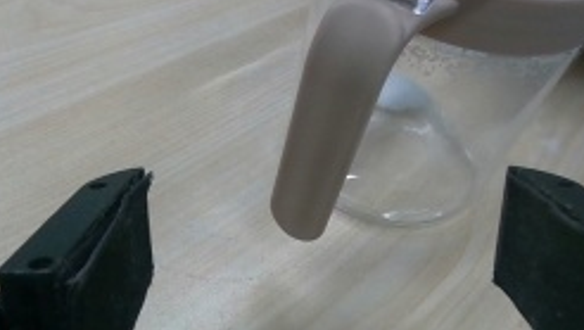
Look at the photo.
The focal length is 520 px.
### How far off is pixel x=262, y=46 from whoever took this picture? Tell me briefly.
The camera is separated from pixel x=262, y=46 by 24.2 cm.

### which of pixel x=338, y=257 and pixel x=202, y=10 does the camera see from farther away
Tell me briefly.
Out of pixel x=338, y=257 and pixel x=202, y=10, the one further from the camera is pixel x=202, y=10.

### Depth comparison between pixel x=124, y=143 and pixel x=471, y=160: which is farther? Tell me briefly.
Out of pixel x=124, y=143 and pixel x=471, y=160, the one further from the camera is pixel x=124, y=143.

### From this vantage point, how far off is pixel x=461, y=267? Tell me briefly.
The estimated depth of pixel x=461, y=267 from the camera is 17.6 cm.

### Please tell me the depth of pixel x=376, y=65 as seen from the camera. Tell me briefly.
Pixel x=376, y=65 is at a depth of 10.6 cm.

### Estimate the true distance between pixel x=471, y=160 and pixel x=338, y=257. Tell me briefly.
The estimated distance from pixel x=338, y=257 to pixel x=471, y=160 is 5.3 cm.

